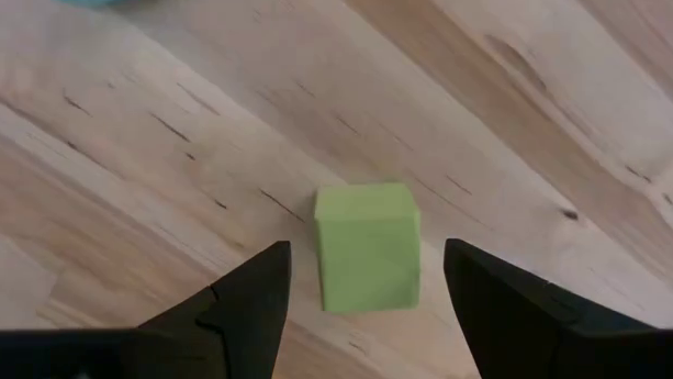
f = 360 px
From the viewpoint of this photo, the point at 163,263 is 13cm away.
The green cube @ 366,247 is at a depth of 10cm.
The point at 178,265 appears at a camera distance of 13cm.
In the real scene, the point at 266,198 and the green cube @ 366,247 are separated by 4cm, point to point.
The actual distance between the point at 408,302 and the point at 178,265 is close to 9cm.
